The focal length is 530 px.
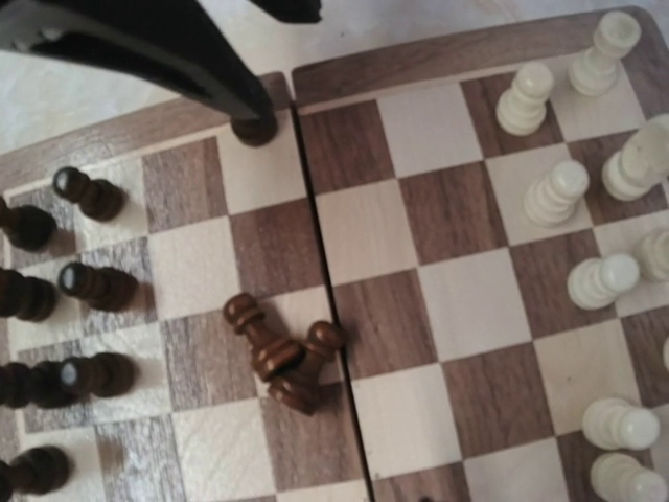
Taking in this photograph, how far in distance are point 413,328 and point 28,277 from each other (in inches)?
5.21

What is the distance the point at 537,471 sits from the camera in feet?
0.490

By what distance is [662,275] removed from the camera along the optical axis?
151mm

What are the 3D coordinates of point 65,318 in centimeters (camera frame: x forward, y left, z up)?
(17.9, 9.5, -2.4)

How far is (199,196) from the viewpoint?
7.16 inches

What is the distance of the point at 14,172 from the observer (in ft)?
0.641

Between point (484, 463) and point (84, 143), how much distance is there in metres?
0.182

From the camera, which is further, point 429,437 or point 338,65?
point 338,65

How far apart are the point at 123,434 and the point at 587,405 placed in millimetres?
150

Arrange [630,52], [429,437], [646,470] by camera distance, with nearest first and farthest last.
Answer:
[646,470], [429,437], [630,52]

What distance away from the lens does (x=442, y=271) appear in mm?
166

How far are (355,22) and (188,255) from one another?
0.124 m

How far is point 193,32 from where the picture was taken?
0.108m

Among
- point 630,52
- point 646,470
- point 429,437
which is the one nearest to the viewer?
point 646,470

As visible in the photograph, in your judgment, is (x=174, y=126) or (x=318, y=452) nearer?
(x=318, y=452)

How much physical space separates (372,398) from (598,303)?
2.95 inches

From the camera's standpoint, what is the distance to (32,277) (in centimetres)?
17.4

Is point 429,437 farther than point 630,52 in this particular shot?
No

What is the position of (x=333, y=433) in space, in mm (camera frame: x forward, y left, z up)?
(159, -1, -56)

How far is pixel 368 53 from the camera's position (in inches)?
7.35

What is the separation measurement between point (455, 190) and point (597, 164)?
5.1 cm

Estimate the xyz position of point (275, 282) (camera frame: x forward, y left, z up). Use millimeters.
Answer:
(172, 17, -10)

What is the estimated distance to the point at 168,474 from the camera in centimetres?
16.2
